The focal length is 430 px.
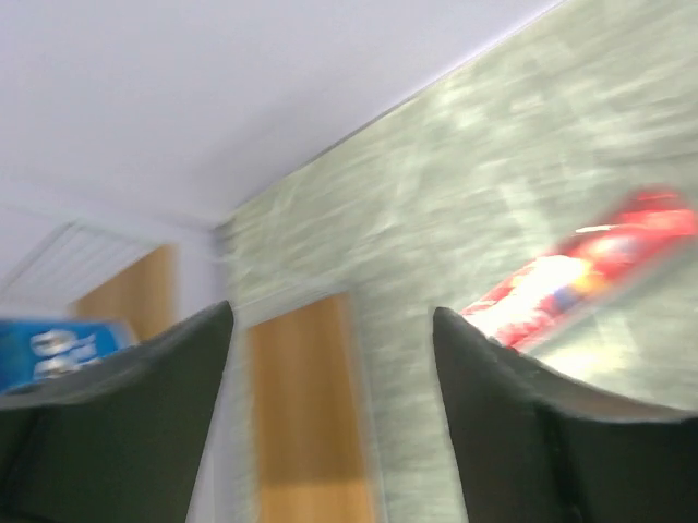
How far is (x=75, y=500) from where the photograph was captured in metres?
0.068

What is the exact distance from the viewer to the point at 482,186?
1.526ft

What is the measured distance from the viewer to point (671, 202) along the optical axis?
0.320m

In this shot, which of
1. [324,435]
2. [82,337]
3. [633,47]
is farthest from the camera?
[324,435]

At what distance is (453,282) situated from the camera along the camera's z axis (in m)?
0.462

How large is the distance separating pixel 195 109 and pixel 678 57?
0.507 metres

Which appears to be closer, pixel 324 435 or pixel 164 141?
pixel 324 435

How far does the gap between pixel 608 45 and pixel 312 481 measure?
0.567 meters

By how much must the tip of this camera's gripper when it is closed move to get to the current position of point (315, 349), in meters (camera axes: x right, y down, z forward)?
(-0.035, 0.091, 0.397)

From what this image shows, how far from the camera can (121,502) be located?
0.261 feet

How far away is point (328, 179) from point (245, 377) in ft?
1.020

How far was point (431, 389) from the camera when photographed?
1.482 feet

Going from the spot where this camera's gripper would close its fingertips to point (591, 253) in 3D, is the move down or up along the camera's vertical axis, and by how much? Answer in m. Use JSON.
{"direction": "up", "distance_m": 0.027}

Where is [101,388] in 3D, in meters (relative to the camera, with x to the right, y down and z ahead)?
(-0.044, 0.022, 0.076)

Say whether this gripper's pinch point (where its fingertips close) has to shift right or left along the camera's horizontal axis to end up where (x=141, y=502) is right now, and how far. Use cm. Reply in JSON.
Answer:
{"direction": "left", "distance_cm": 3.6}

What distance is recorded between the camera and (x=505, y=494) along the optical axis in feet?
0.266

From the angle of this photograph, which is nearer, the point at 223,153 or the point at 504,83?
the point at 504,83

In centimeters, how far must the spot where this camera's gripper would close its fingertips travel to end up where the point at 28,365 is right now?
24.7

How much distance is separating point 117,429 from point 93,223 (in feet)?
2.044

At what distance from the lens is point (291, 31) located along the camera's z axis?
45.1 centimetres

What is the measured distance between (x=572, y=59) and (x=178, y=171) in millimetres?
525

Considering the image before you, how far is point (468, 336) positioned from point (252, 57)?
1.511 ft

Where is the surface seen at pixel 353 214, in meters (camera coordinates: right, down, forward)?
(0.008, -0.067, 0.571)

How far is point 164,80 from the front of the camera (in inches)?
19.02

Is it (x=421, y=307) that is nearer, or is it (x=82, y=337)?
(x=82, y=337)

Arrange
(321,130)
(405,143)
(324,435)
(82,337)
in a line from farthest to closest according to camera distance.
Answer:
(321,130) > (405,143) > (324,435) > (82,337)

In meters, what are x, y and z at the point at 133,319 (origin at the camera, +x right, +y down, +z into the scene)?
(-0.181, 0.047, 0.359)
